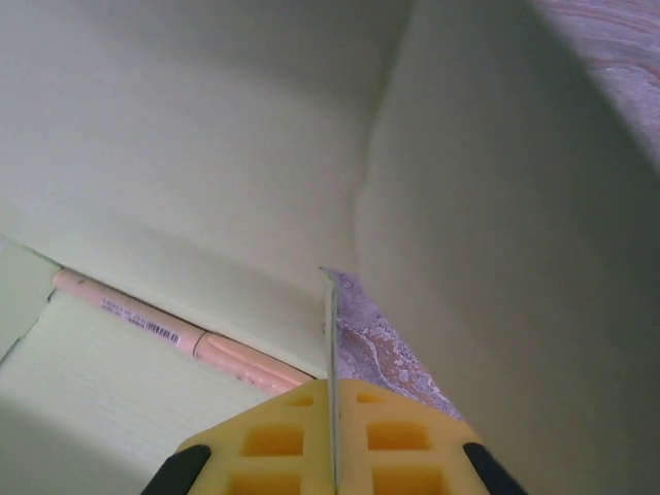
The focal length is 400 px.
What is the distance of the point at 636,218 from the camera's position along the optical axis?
215 mm

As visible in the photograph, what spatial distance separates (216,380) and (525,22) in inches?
10.38

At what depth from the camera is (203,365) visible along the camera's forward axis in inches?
7.72

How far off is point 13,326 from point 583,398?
0.281 meters

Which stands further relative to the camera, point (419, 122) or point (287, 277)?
point (419, 122)

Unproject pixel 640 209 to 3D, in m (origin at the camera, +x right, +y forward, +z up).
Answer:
(0.168, 0.217, 0.021)

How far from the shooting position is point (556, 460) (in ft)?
0.603

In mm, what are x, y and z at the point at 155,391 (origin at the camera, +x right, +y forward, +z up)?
(-85, 193, -69)

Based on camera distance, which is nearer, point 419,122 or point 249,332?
point 249,332

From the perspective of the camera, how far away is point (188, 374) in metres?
0.195

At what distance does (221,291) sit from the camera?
0.644 feet

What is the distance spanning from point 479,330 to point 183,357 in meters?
0.145

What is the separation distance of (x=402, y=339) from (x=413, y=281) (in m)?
0.030

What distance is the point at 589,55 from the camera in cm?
23.6

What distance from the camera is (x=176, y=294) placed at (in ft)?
0.650

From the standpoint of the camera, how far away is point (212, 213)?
0.676 feet

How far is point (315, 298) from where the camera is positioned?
0.198 metres

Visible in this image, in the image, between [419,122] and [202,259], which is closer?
[202,259]

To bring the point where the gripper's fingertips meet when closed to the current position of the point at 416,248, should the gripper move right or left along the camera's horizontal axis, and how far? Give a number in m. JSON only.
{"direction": "right", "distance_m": 0.042}

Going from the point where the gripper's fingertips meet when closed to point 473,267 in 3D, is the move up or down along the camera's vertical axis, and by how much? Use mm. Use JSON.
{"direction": "up", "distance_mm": 26}

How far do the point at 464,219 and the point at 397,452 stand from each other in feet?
0.537

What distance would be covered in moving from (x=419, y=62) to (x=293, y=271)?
14.0cm

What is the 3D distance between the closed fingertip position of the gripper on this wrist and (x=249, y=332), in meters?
0.105

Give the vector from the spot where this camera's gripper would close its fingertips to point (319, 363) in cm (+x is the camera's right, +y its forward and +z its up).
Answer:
(-0.7, 9.3, -1.8)

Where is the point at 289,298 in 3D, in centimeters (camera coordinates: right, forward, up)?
(-2.0, 19.6, -2.5)
